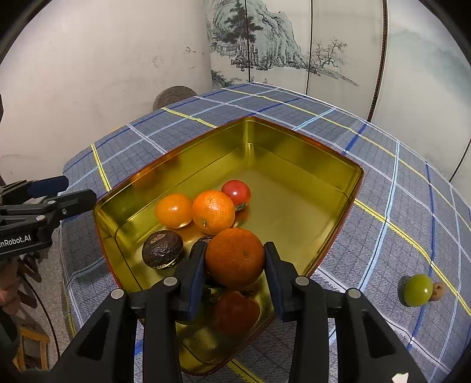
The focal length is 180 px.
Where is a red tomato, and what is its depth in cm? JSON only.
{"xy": [237, 191], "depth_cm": 17.5}
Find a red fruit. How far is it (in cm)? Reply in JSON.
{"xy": [235, 312], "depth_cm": 10.1}
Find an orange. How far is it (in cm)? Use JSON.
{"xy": [235, 256], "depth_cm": 9.9}
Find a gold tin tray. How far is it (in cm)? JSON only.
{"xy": [294, 165], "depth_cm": 23.7}
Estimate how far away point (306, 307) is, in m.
0.058
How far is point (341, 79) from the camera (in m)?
0.631
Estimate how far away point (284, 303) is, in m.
0.066
